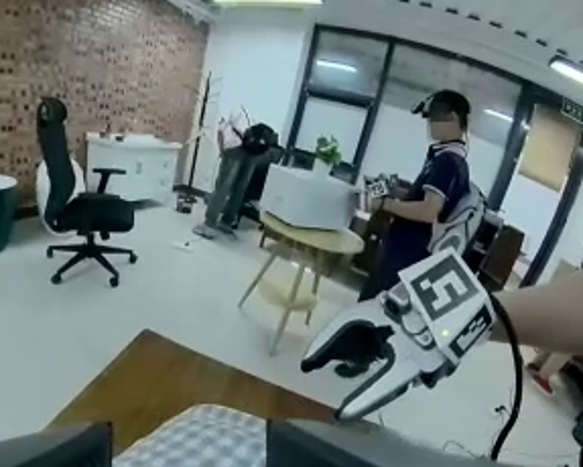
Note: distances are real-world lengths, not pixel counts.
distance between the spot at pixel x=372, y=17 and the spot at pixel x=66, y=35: 395 centimetres
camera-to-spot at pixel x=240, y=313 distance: 201 centimetres
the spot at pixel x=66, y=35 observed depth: 220 centimetres
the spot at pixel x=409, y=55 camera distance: 435 centimetres
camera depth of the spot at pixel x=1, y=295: 125 centimetres
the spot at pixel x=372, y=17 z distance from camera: 416 centimetres
